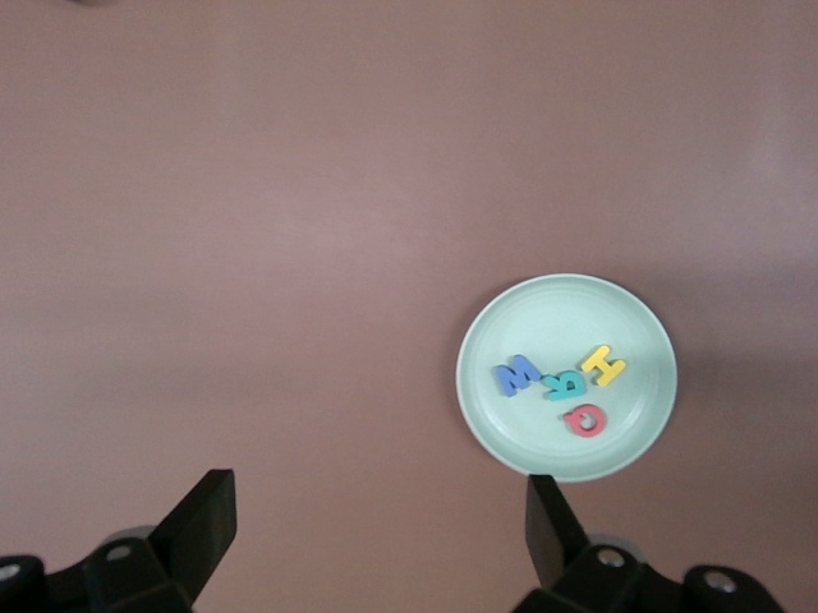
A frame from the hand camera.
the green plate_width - 0.20 meters
